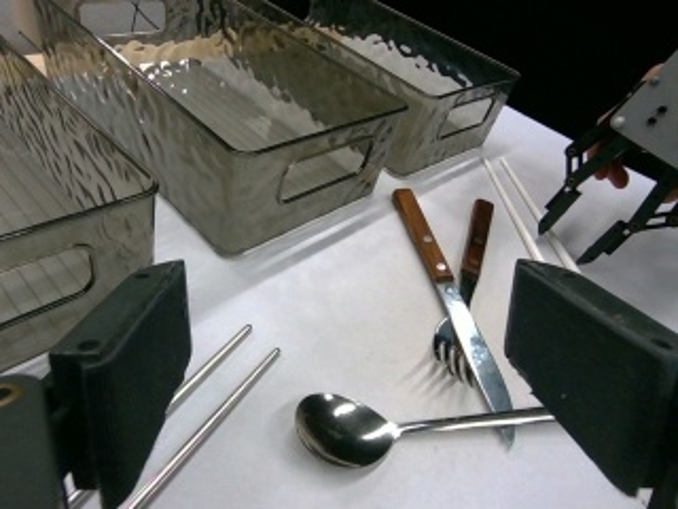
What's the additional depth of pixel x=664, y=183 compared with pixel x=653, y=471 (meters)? 0.245 m.
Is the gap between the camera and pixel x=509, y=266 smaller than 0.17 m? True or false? False.
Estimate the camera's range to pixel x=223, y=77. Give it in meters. 0.453 m.
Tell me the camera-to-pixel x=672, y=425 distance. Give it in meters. 0.069 m.
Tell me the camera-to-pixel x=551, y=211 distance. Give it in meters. 0.362 m.
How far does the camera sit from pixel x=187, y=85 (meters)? 0.426 m.
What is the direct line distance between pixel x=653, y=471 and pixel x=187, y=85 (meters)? 0.446 m.
